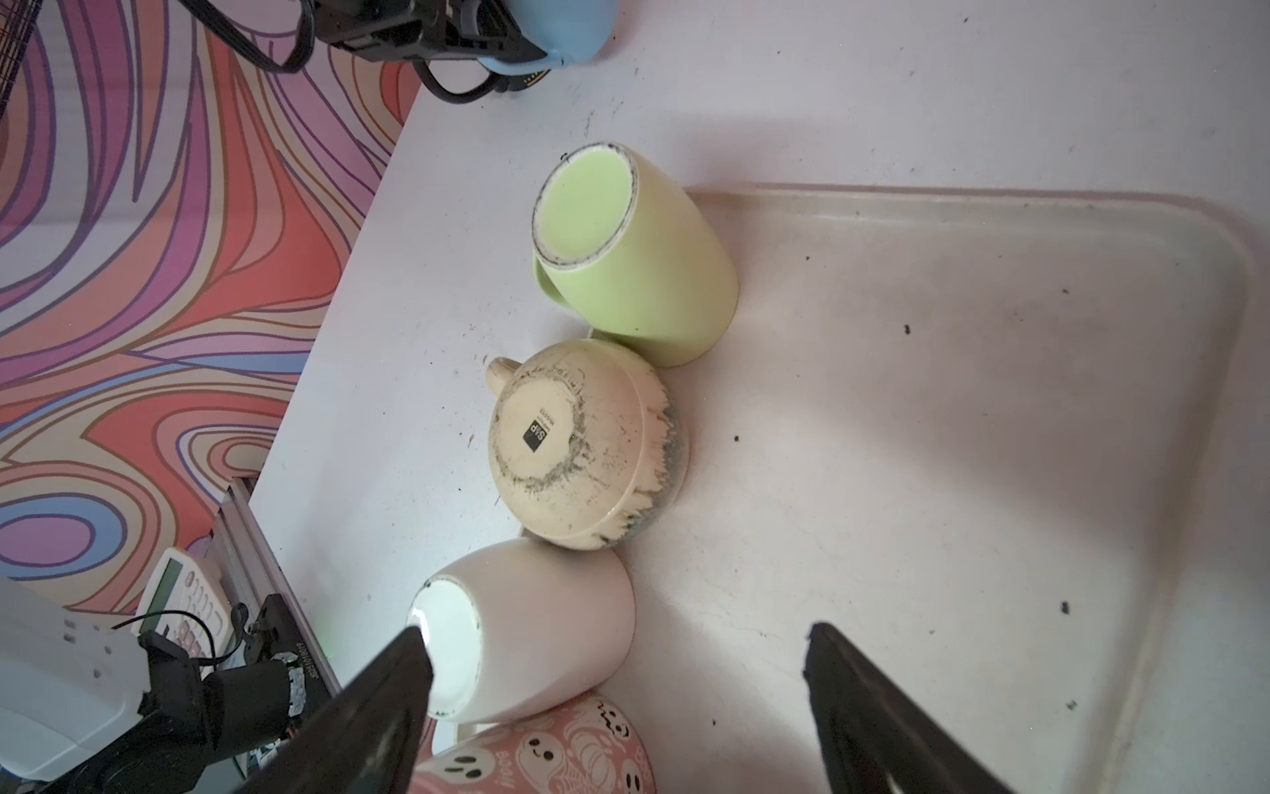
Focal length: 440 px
Operator: Where along the depth axis is the cream mug at (589, 437), counting from the camera (centimeters)? Leave out the unit.
Robot: 19.0
Operator: How wide does the hand have to open to take the cream mug at (589, 437) (centimeters)? Leave out the unit.
Robot: 9.3
Operator: What depth would a depth sensor at the camera report for the green mug at (632, 263) (centimeters)? Leave out the unit.
Robot: 19.0
